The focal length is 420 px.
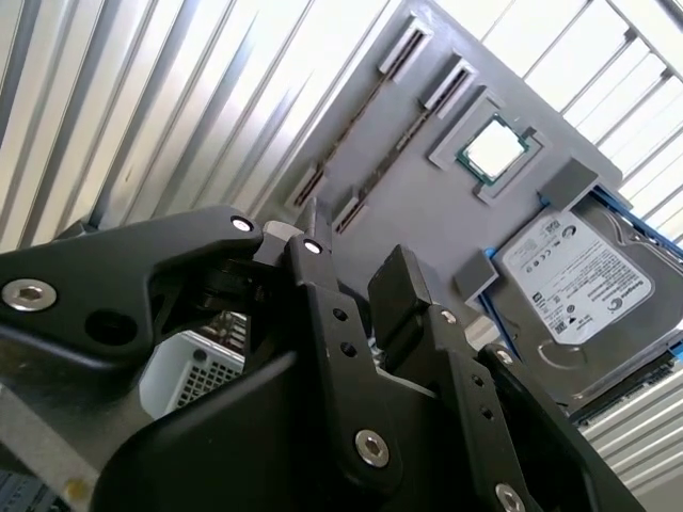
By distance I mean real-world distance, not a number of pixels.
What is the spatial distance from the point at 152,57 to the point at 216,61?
42 millimetres

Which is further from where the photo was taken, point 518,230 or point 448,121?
point 518,230

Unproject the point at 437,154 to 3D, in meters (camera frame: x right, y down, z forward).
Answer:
(0.067, -0.070, 0.292)

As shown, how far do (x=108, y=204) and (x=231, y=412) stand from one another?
0.32 m

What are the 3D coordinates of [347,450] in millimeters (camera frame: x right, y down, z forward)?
(1, 28, 59)

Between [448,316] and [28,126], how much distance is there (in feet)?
1.08

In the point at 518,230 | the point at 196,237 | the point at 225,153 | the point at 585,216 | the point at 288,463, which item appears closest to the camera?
the point at 288,463

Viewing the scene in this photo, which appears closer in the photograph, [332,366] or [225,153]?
[332,366]

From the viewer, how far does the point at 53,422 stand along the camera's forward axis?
2.21 inches

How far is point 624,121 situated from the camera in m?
0.29

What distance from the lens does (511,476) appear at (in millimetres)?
70

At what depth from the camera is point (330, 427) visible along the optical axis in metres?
0.06

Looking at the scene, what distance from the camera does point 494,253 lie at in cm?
33.9

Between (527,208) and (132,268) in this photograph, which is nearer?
(132,268)

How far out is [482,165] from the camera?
294 millimetres

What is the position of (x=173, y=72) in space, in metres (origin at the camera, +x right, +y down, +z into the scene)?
(-0.112, -0.123, 0.280)

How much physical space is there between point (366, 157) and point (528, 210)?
132 millimetres

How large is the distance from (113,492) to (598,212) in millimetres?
298

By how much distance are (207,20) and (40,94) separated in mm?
130

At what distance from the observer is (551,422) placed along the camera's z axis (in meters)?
0.09

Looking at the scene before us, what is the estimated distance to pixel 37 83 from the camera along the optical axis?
28.4 cm

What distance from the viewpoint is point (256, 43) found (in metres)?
0.27

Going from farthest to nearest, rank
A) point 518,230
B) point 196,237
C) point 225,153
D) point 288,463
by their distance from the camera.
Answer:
point 518,230 > point 225,153 > point 196,237 > point 288,463
